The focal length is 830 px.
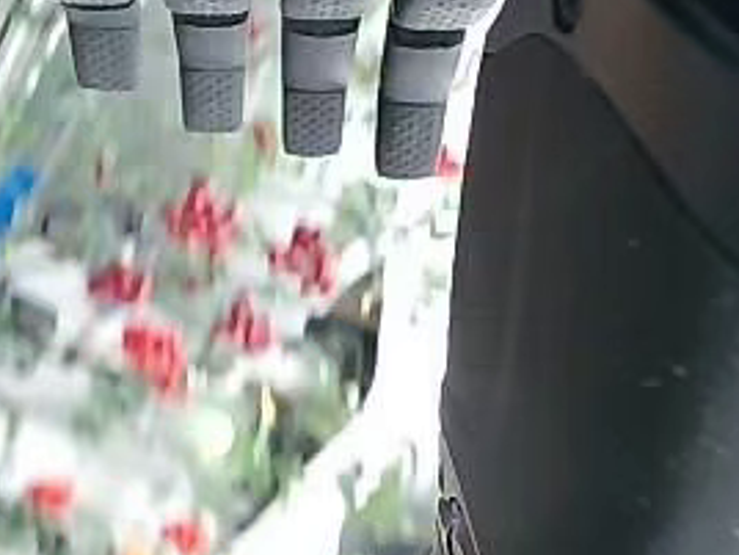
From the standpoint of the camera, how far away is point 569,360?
7.9 cm

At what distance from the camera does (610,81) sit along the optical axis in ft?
0.223

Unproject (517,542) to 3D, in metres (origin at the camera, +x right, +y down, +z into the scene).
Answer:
(0.015, 0.027, 0.094)

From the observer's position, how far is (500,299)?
0.291ft

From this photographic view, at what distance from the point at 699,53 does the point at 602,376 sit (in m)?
0.029

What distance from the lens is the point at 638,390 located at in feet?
0.240

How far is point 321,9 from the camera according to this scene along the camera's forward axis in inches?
6.19

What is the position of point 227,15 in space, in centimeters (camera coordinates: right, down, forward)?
(-2.8, -5.2, 16.0)

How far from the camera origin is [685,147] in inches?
2.50

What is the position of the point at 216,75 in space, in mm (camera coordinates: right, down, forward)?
(-34, -45, 180)

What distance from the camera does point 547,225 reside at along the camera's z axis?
79mm

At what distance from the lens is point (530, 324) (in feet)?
0.275

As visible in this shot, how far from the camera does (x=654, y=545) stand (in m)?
0.078
